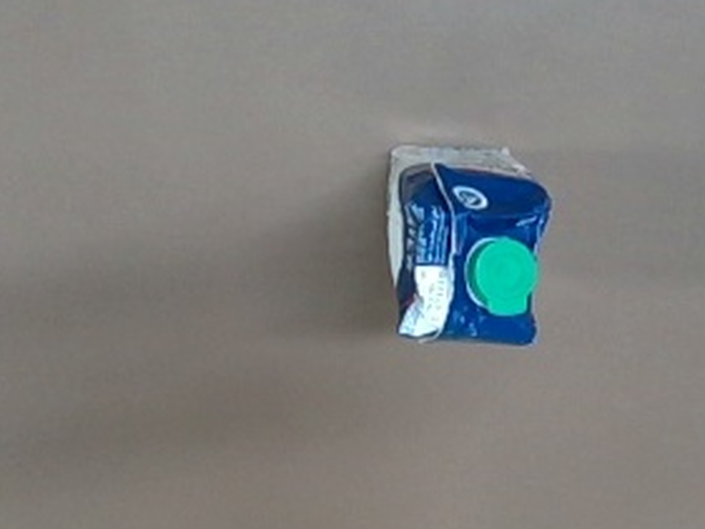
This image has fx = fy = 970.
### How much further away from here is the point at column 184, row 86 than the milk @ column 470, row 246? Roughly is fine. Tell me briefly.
Approximately 19 cm.

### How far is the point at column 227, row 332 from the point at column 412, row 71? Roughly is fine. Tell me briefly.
Just about 21 cm.

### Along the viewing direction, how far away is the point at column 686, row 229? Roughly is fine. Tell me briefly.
The depth is 64 cm.

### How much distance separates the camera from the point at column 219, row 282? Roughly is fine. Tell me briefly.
65 cm or so.

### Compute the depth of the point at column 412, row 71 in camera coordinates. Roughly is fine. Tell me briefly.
62 cm, roughly.

